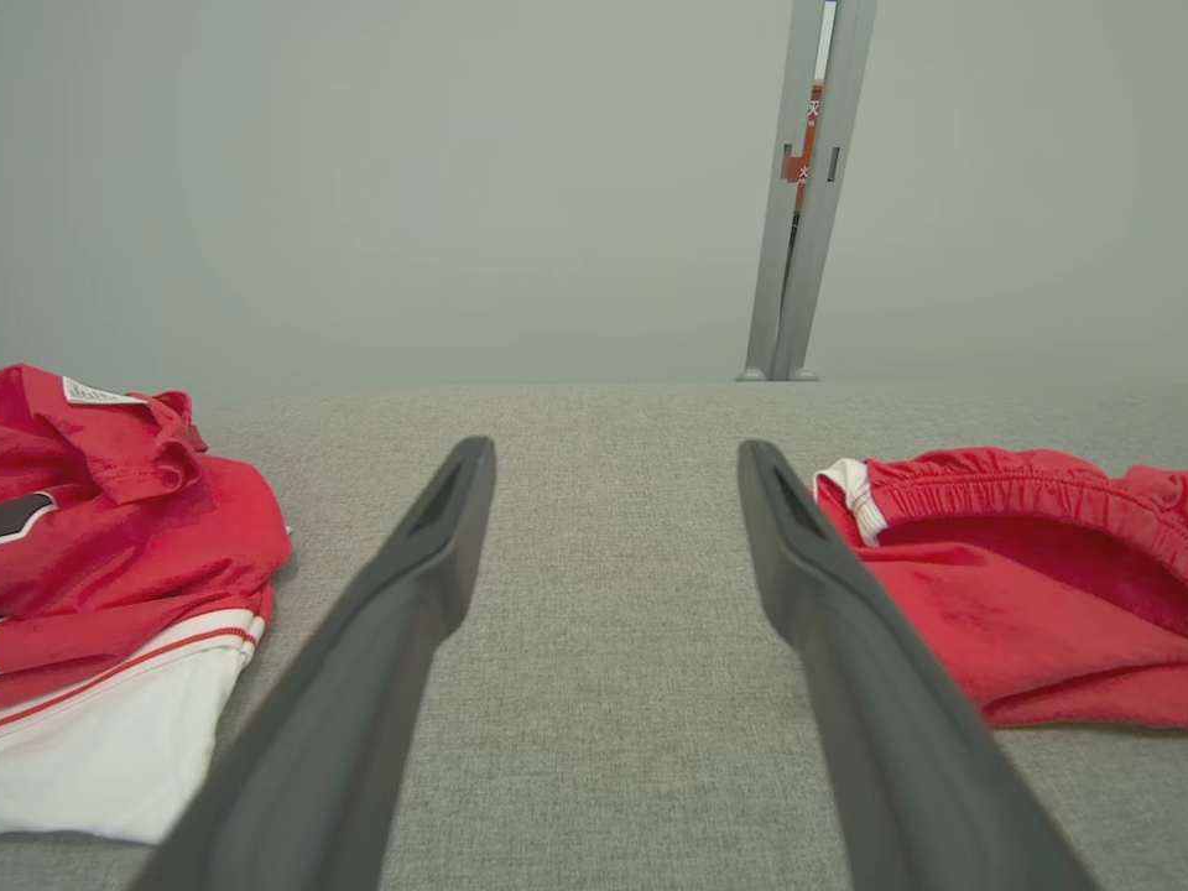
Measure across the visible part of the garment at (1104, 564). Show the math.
Real size ~ 8.5 cm
Endpoints: (1094, 721), (1111, 478)
Apparent size = sqrt((1111 - 1094)**2 + (721 - 478)**2) = 244 px
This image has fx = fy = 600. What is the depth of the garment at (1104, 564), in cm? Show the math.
Depth = focal length * real size / apparent size = 600 * 8.5 / 244 = 20.9 cm
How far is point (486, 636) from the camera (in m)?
0.240
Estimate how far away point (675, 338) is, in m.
0.731
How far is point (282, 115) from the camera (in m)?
0.605
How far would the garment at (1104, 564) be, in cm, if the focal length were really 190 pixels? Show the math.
Depth = focal length * real size / apparent size = 190 * 8.5 / 244 = 6.6 cm
